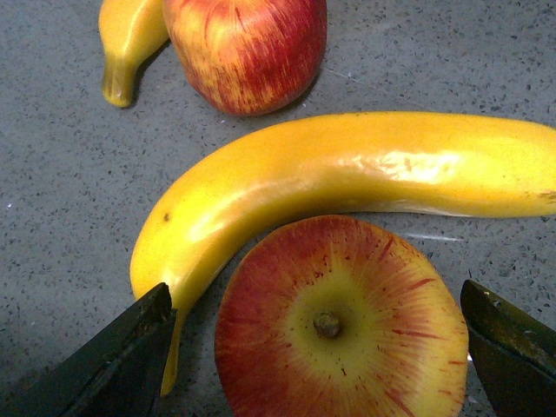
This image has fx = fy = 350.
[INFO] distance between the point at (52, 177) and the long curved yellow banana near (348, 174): 17 centimetres.
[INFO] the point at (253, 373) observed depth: 8 centimetres.
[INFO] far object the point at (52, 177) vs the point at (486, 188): The point at (52, 177).
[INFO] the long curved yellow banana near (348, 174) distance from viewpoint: 13 centimetres.
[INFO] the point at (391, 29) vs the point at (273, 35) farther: The point at (391, 29).
